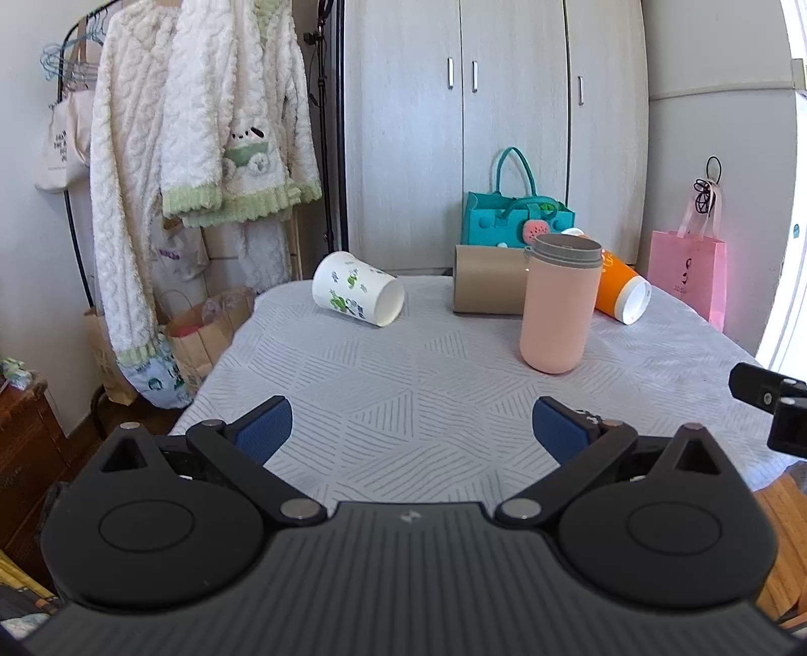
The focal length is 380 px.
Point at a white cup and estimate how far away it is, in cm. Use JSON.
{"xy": [355, 294], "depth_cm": 37.9}
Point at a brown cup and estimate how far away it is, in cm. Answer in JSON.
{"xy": [486, 285], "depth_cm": 39.2}
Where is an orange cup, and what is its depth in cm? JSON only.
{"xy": [618, 292], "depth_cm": 38.7}
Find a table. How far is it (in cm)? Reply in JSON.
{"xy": [403, 384], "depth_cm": 30.3}
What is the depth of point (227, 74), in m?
0.547
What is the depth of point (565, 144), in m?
1.028
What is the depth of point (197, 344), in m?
0.896
